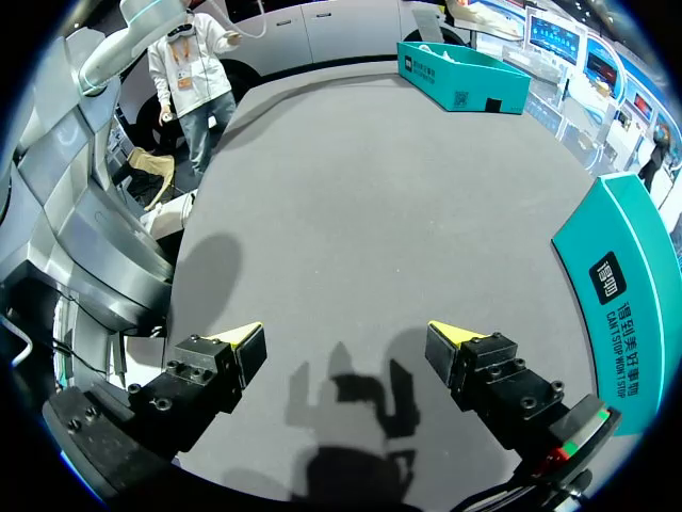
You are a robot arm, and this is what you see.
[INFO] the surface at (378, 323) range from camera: 23.3 centimetres
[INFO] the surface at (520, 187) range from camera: 30.3 centimetres
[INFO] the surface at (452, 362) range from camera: 8.0 centimetres
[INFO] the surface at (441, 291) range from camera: 24.0 centimetres
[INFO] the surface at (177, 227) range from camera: 69.8 centimetres
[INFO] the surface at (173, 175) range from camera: 138.5 centimetres
